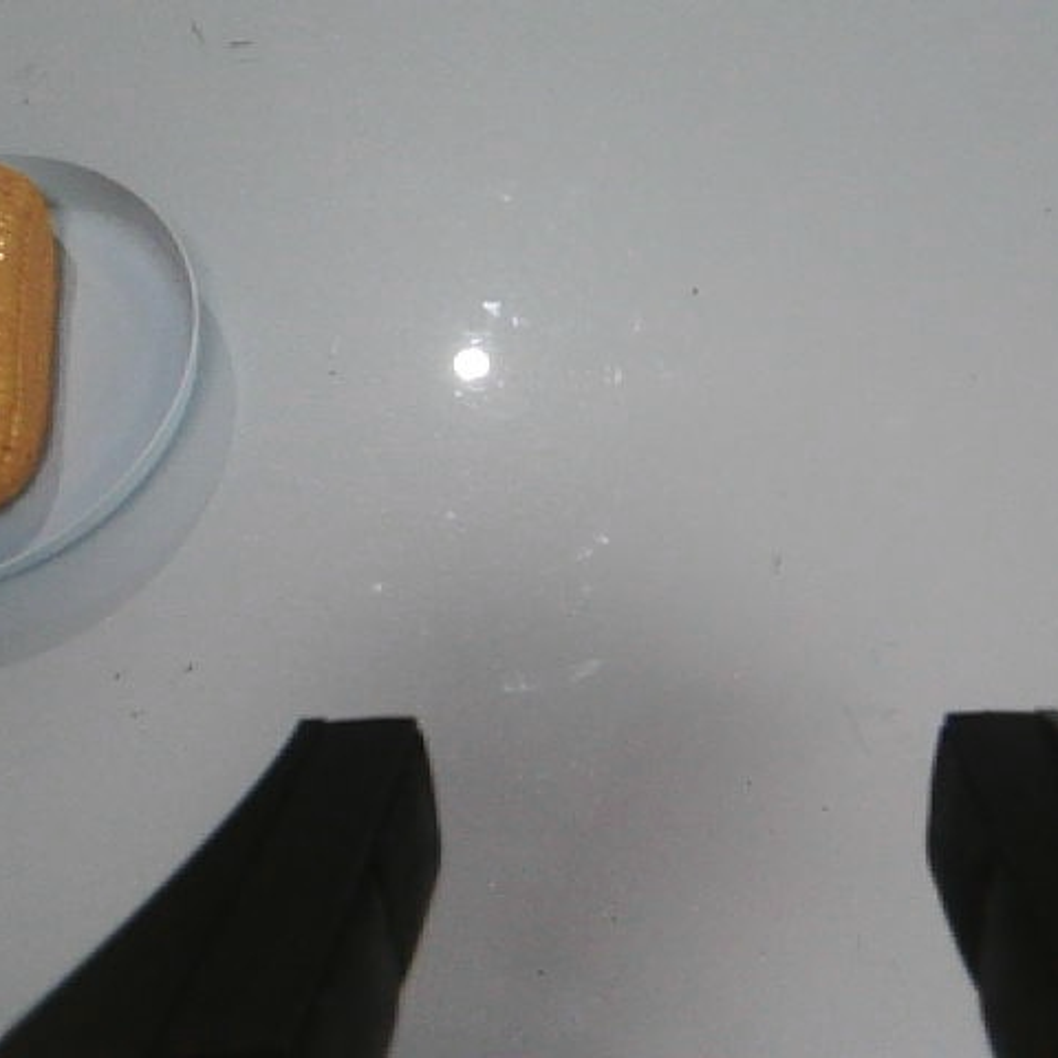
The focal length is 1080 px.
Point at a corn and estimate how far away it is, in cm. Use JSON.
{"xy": [5, 221], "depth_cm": 38.9}
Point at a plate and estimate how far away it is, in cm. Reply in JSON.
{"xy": [126, 353], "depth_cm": 41.1}
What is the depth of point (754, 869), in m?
0.334
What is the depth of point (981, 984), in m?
0.098
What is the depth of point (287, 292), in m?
0.423
